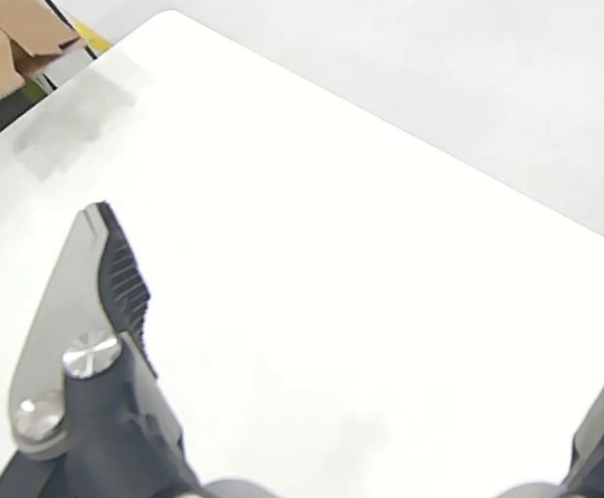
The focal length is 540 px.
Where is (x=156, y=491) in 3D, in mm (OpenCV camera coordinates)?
(-17, 28, 72)

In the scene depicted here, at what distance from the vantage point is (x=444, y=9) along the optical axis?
1.489 meters

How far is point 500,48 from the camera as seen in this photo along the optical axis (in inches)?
51.94

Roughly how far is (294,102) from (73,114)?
30.5cm

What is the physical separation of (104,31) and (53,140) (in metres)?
1.464

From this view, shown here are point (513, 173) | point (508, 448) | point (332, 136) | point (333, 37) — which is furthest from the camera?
point (333, 37)

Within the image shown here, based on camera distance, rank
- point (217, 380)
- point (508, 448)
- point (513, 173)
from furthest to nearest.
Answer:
point (513, 173) → point (217, 380) → point (508, 448)

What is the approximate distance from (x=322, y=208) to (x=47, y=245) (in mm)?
288

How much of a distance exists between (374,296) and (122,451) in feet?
1.049

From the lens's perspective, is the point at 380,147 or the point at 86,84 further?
the point at 86,84

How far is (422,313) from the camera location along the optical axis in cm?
36.4

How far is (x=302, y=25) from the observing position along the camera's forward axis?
66.58 inches

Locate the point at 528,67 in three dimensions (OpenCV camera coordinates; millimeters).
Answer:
(572, -467, 1243)

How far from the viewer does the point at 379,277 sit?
15.51 inches

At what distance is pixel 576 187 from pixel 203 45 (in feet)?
2.596

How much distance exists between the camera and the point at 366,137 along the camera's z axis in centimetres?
46.8

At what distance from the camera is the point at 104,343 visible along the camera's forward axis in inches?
3.54

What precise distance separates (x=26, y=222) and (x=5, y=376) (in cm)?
17.2

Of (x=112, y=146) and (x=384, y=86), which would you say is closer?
(x=112, y=146)

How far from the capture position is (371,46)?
4.963 ft

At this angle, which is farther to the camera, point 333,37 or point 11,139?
point 333,37

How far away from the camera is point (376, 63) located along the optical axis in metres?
1.461

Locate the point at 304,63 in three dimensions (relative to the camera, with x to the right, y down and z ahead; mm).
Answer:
(-3, -561, 1568)
